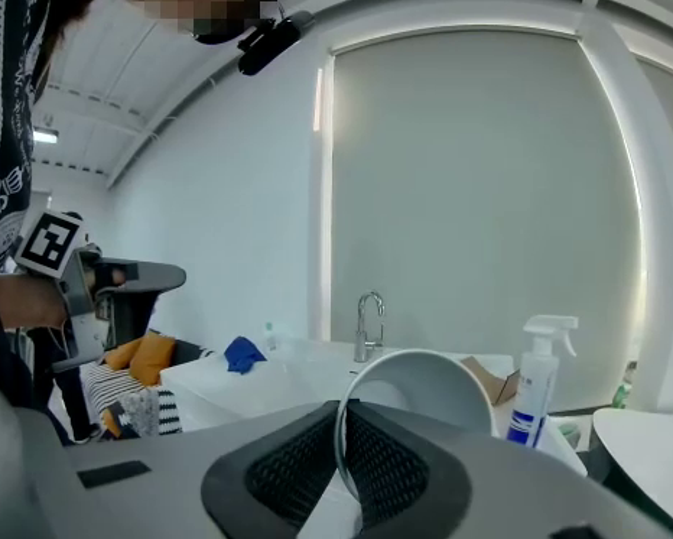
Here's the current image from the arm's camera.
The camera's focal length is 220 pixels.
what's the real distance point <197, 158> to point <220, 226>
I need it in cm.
71
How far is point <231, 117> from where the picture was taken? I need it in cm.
125
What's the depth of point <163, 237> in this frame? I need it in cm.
153
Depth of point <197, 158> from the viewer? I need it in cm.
139
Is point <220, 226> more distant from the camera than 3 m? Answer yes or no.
no
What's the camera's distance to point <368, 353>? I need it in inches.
28
